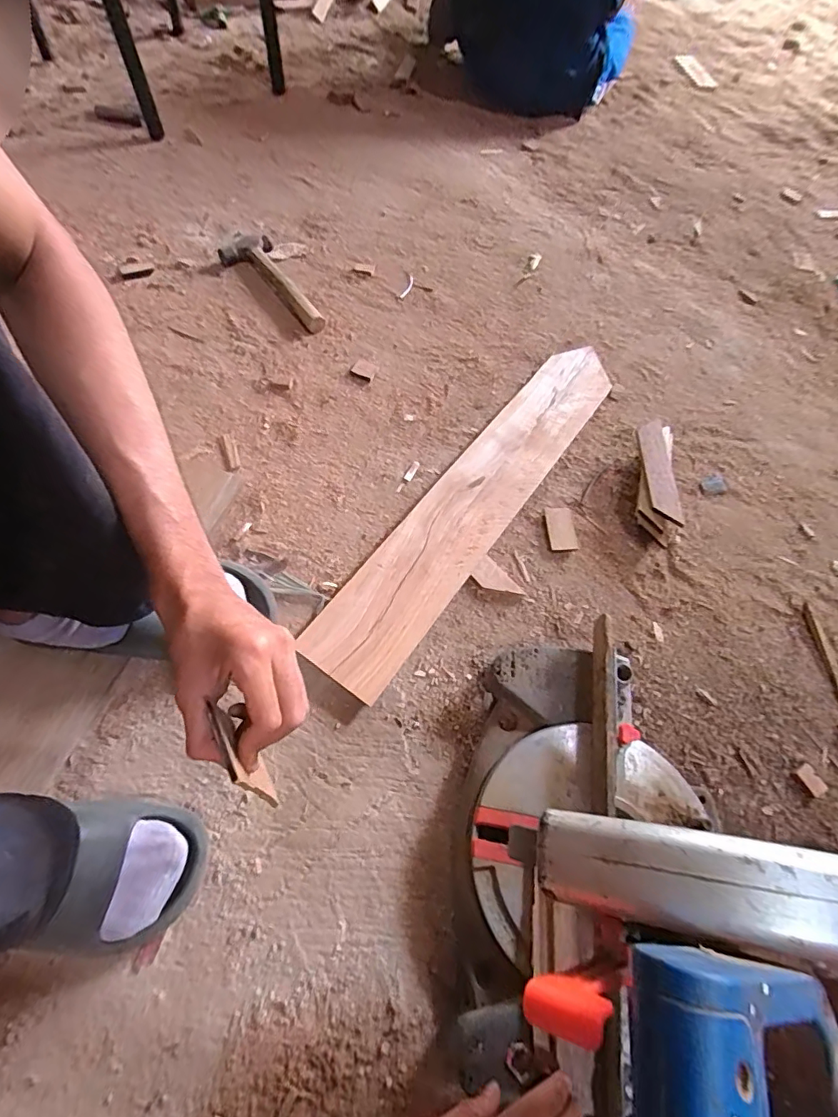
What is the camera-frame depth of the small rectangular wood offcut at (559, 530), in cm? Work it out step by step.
Edge pixels: (556, 507), (565, 552)
Actual size across the line of sight ≈ 6.0 cm
Apparent size = √((565 − 556)² + (552 − 507)²) = 46 px
Focal length ≈ 500 px
Depth = focal length × actual size / apparent size = 500 × 6.0 / 46 = 65.2 cm
